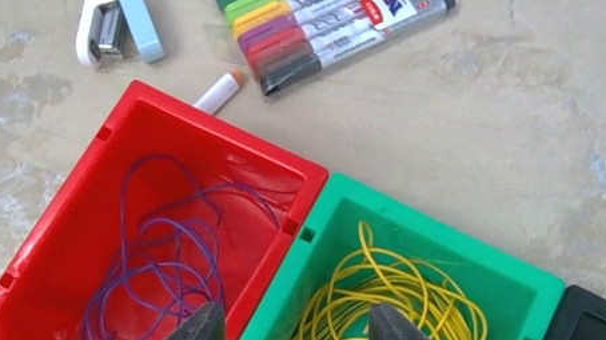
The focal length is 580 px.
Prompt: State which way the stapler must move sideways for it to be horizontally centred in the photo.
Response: Right.

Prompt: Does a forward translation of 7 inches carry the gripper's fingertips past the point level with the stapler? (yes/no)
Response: No.

